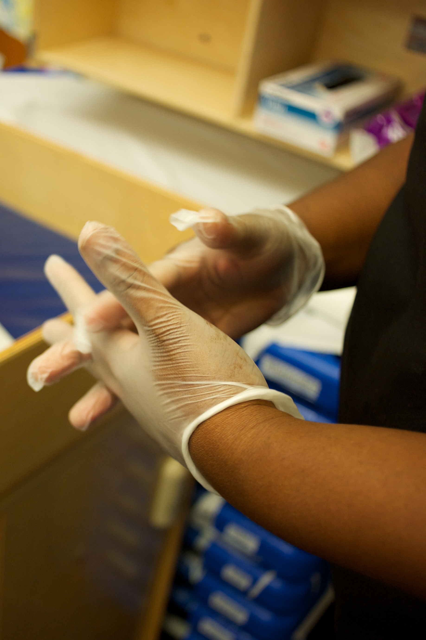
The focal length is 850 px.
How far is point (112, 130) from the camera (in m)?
1.231
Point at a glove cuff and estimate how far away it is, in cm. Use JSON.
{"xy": [235, 399], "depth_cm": 53.0}
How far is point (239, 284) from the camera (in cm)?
66.9
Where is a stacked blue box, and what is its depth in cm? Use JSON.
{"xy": [304, 379], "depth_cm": 90.4}
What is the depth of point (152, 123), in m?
1.270
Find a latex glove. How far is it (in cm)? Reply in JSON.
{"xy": [218, 279], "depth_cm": 66.8}
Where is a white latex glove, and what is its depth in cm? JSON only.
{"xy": [151, 354], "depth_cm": 56.1}
